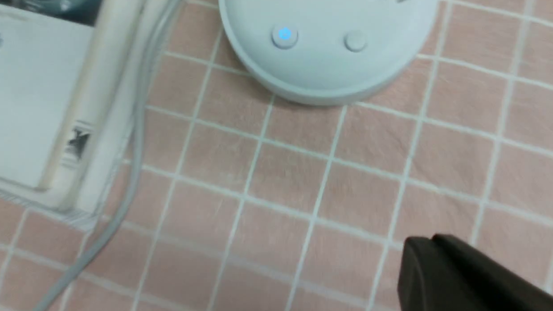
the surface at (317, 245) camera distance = 0.264 meters
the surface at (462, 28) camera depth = 0.271 meters
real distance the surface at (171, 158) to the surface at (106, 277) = 0.091 meters
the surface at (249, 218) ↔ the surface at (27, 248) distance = 0.155 meters
